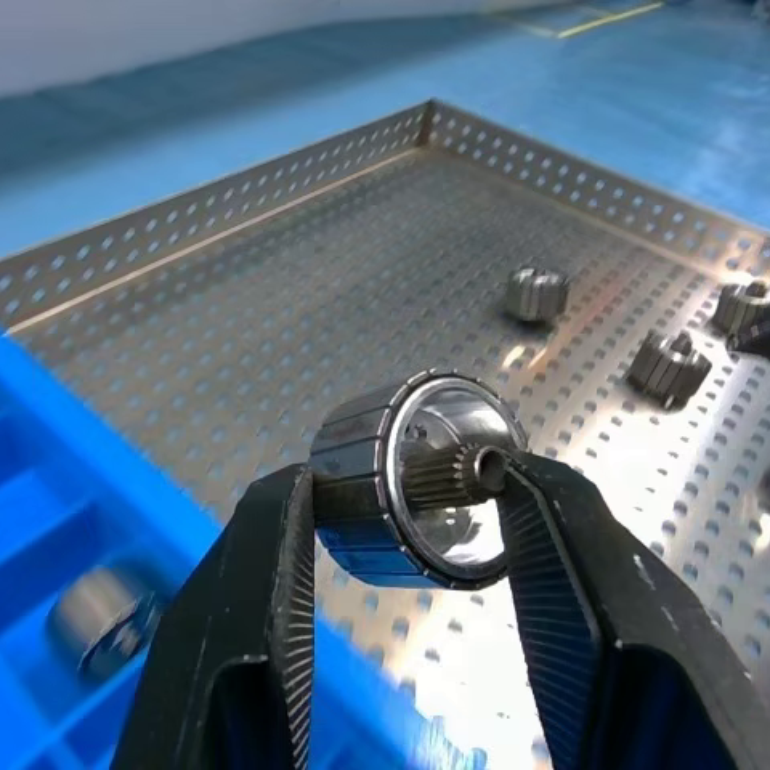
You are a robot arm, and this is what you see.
the metal roller @ 669,369, width
(A) 3.4 centimeters
(B) 7.1 centimeters
A
How far from the camera would you say the metal roller @ 669,369 is?
(A) 3.1 centimeters
(B) 14.6 centimeters
(C) 31.6 centimeters
(D) 6.7 centimeters
C
